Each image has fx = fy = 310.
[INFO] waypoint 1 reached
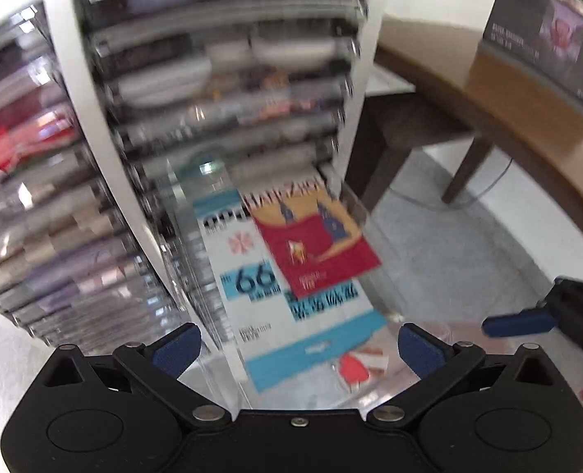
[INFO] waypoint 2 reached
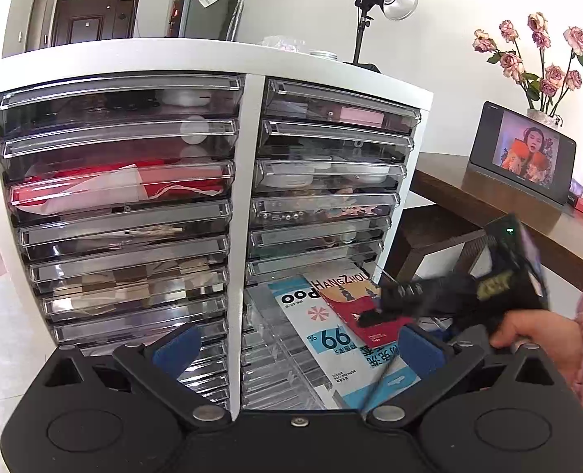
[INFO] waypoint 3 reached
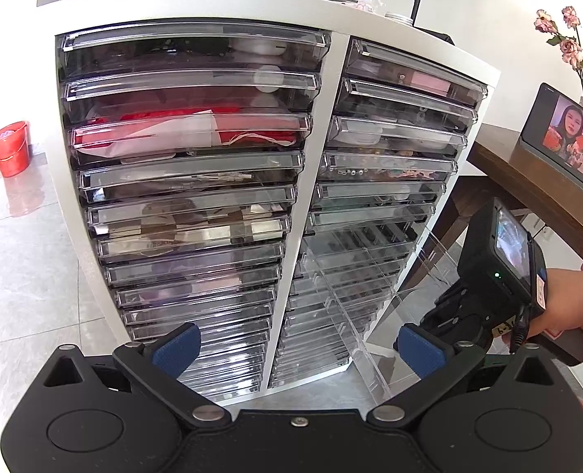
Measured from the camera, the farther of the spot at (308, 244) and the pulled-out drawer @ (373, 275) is the pulled-out drawer @ (373, 275).
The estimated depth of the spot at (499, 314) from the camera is 189 mm.
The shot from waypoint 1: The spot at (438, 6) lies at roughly 789 mm from the camera.
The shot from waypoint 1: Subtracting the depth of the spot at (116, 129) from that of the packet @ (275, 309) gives 95 mm.
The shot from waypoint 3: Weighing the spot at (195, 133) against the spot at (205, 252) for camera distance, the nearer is the spot at (195, 133).
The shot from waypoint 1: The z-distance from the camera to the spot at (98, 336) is 424 mm.
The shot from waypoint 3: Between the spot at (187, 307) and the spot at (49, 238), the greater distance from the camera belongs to the spot at (49, 238).
